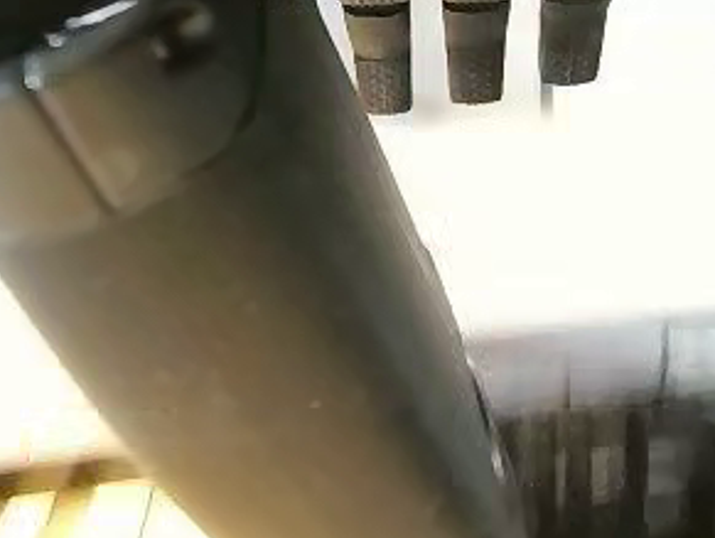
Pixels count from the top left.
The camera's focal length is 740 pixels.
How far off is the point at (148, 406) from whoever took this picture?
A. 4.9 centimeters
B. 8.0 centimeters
B.
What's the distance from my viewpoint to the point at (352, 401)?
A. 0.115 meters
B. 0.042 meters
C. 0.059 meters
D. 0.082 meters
D.
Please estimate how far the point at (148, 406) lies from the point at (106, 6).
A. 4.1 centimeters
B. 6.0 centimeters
A.
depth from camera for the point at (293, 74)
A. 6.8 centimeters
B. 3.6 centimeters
A.
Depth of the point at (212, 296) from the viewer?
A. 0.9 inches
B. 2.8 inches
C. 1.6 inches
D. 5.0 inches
B.
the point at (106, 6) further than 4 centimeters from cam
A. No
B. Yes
B.
